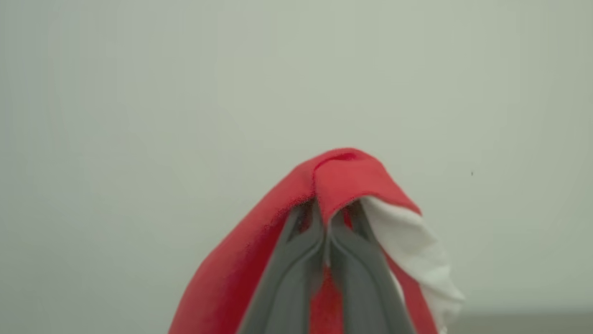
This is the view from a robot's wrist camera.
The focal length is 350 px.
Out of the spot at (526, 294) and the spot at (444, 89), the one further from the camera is the spot at (526, 294).
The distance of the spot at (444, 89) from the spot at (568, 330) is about 425 mm.
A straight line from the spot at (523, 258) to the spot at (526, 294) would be 72 mm long.
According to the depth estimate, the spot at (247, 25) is 464 mm from the camera.
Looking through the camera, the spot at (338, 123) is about 496 mm away.
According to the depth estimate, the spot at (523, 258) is 538 mm from the camera.
